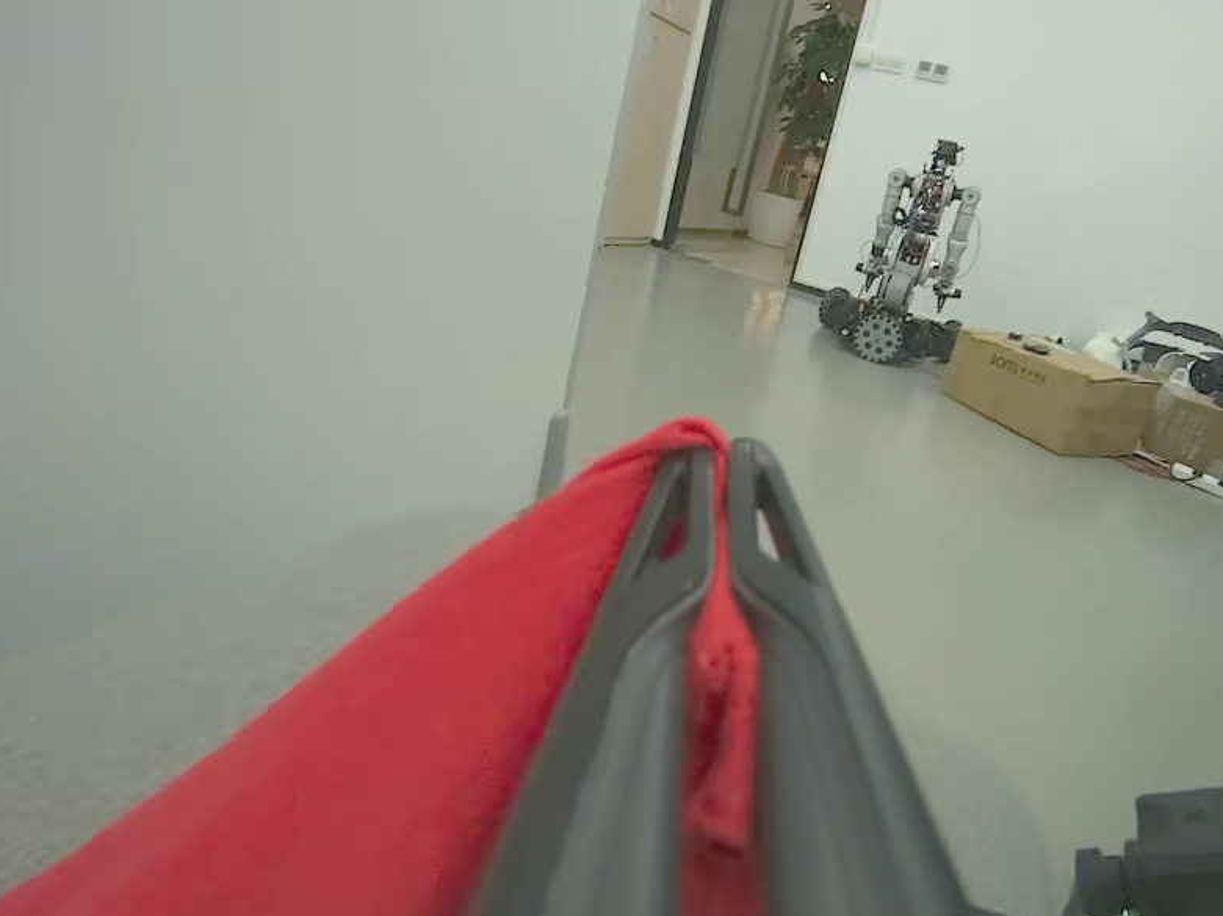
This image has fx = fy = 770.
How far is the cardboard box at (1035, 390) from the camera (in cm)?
245.8
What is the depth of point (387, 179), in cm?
76.3
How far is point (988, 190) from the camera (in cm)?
333.0
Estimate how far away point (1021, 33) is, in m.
3.161
